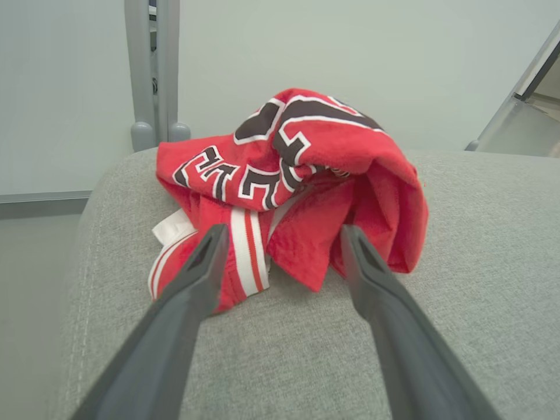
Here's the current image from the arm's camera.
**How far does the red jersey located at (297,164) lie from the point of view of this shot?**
About 128 mm from the camera.

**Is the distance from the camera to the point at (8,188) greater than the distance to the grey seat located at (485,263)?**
yes

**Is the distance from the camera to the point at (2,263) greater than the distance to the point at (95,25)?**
yes

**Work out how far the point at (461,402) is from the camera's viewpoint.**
The point at (461,402) sits about 53 mm away.

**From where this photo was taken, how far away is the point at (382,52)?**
It's 583 mm away.

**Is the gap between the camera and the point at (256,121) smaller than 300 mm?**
yes

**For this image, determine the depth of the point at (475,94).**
The camera is 747 mm from the point at (475,94).

